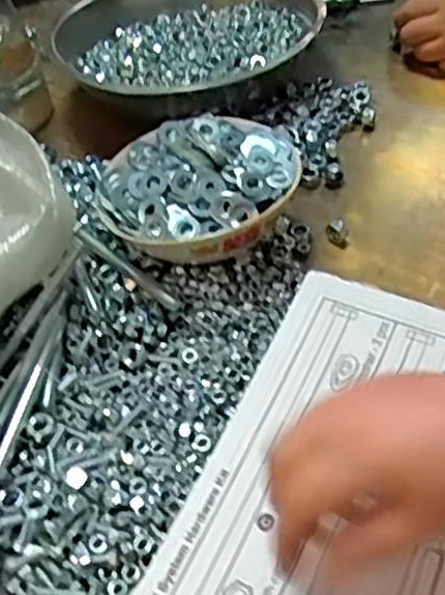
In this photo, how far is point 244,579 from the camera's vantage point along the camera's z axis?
0.34 metres

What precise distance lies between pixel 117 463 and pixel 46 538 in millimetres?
53

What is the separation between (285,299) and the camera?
478 millimetres

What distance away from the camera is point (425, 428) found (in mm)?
261

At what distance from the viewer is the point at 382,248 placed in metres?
0.52

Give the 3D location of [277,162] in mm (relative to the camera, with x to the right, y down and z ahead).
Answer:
(39, -95, 485)

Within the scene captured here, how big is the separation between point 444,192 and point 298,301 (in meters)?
0.19

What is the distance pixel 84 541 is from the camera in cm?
38.4

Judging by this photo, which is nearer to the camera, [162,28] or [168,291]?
[168,291]

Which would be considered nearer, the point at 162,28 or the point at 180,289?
the point at 180,289

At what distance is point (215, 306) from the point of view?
18.52 inches

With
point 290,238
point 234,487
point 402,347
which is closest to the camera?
point 234,487

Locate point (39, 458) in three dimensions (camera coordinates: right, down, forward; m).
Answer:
(-0.107, 0.095, 0.426)

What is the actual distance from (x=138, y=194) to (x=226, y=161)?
0.07 metres

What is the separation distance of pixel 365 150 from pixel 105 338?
0.28 meters

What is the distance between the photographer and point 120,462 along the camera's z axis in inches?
16.30

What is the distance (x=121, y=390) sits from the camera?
1.491ft

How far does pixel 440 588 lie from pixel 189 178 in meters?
0.29

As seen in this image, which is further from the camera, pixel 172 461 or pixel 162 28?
pixel 162 28

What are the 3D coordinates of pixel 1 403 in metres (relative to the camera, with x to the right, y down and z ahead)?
(-0.135, 0.065, 0.443)

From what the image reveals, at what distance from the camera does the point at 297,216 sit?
0.54 metres

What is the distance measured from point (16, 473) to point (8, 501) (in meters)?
0.02

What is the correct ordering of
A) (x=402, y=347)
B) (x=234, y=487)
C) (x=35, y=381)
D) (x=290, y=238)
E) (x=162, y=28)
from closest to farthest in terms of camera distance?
(x=234, y=487) → (x=402, y=347) → (x=35, y=381) → (x=290, y=238) → (x=162, y=28)
